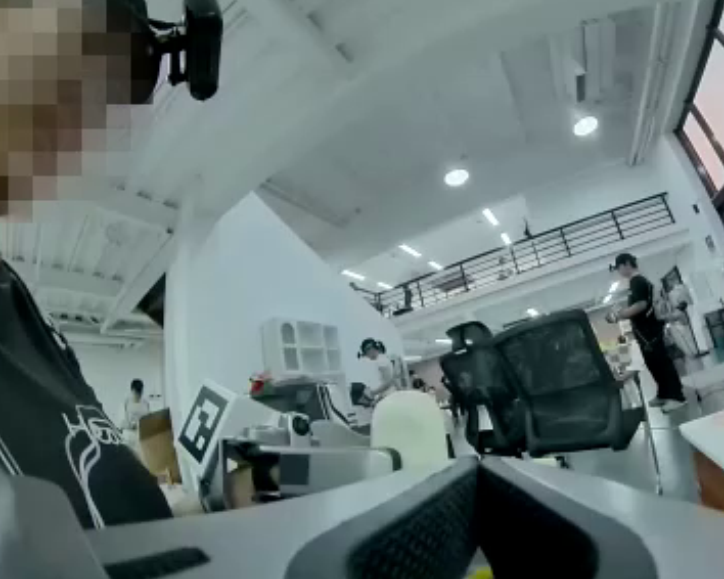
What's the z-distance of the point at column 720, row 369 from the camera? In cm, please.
193.3

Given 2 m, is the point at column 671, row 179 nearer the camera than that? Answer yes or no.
no

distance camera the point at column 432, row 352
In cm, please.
795.5

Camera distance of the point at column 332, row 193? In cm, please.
759.1

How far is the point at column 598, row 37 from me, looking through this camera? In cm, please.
310.3

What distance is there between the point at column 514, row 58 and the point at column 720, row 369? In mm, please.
5810

